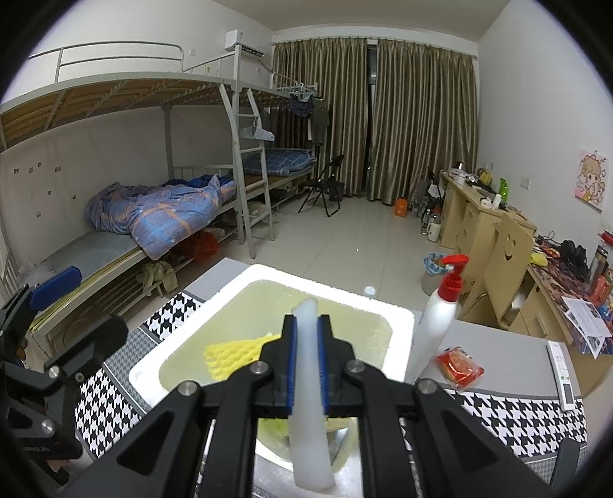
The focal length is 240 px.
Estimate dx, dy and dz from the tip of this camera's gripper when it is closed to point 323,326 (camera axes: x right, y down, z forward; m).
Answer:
(0.007, -0.005, -0.020)

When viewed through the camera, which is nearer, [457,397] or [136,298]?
[457,397]

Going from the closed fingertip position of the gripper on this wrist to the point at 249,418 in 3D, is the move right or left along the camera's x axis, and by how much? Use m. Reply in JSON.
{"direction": "left", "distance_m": 0.018}

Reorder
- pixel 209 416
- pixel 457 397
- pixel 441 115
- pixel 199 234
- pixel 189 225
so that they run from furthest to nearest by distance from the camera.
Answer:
pixel 441 115
pixel 199 234
pixel 189 225
pixel 457 397
pixel 209 416

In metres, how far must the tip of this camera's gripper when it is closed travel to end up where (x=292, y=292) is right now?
0.10

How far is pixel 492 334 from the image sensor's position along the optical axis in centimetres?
35.3

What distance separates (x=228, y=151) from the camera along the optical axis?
2.92m

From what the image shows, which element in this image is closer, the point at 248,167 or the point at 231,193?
the point at 231,193

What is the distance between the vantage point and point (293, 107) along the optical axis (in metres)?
2.40

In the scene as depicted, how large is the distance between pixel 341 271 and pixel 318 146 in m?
2.46

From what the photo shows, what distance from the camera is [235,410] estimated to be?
57 millimetres

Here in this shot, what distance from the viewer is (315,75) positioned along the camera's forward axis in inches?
113.60

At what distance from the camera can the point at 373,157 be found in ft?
10.71

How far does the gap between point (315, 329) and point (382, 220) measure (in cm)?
300.1

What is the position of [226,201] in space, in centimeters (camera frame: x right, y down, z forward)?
(-67.6, -49.9, 185.4)

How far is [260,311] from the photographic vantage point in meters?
0.24

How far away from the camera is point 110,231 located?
1.32 m

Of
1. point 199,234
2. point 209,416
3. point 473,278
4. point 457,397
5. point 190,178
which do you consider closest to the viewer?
point 209,416

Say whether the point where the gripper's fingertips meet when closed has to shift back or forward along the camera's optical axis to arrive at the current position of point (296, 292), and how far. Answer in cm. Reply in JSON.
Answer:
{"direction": "forward", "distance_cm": 9.5}

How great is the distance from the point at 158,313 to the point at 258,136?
5.941ft

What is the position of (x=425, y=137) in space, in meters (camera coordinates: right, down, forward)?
(1.769, -1.837, 2.813)

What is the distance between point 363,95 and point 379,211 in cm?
184.7

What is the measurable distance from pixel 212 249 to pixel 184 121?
65.60 inches

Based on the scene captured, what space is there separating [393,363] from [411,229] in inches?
113.77

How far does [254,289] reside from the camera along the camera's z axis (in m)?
0.23

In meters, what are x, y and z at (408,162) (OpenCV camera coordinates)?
(1.551, -1.492, 3.119)

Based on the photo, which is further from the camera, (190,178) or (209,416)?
(190,178)
